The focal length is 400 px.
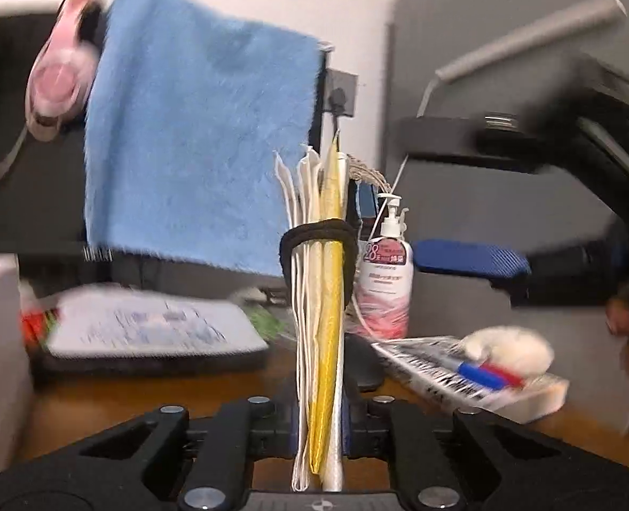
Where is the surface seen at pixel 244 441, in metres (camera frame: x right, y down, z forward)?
(-0.015, 0.039, 0.077)

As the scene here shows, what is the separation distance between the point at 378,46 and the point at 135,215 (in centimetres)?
57.9

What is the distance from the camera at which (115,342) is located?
0.328 metres

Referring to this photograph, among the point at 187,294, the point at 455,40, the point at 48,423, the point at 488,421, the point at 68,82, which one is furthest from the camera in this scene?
the point at 187,294

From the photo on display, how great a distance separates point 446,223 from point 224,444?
50.5cm

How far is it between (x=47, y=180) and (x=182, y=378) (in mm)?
304

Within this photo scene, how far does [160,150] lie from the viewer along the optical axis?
18.29 inches

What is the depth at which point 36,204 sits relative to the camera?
1.331ft

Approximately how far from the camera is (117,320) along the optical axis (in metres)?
0.381

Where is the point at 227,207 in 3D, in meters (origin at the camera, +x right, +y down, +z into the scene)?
(-0.115, -0.064, 0.516)

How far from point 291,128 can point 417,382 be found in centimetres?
38.0

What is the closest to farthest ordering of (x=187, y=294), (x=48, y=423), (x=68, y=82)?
(x=48, y=423) < (x=68, y=82) < (x=187, y=294)

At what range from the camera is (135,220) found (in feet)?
1.527

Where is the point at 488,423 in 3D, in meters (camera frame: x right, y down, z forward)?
(0.041, 0.039, 0.081)

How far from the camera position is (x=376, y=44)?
0.723m

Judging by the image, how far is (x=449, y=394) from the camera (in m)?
0.312

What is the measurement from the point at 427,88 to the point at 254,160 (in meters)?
0.280

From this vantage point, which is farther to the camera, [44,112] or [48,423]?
[44,112]

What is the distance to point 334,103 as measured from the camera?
27.53 inches

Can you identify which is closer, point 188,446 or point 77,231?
point 188,446

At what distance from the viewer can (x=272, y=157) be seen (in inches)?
21.19

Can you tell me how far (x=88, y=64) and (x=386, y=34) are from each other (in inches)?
23.28

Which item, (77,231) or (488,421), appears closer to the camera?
(488,421)
